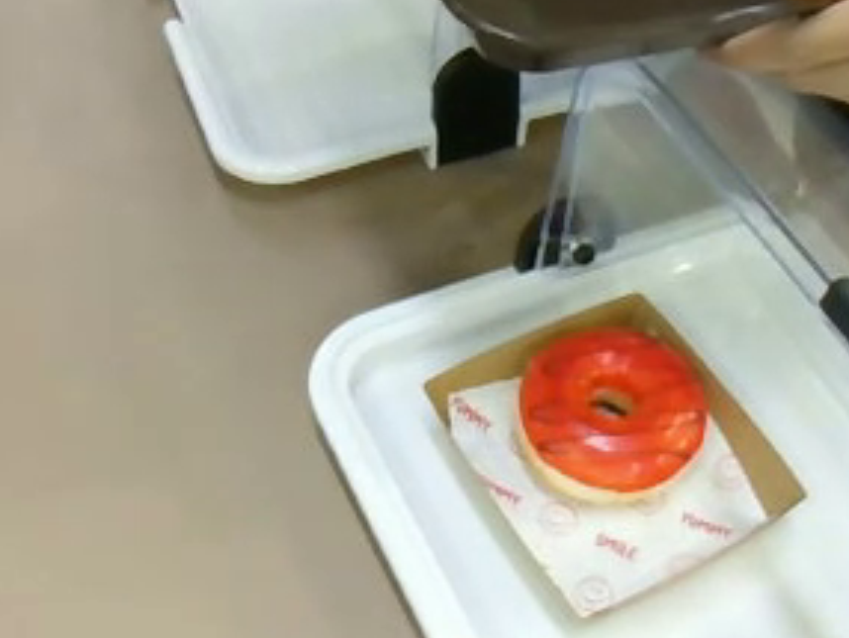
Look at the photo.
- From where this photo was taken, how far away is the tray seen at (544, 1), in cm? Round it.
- 37 cm
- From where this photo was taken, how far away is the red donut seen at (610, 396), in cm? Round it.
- 51 cm
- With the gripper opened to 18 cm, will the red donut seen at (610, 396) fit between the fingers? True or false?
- true
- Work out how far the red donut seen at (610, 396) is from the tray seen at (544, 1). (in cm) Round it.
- 20 cm
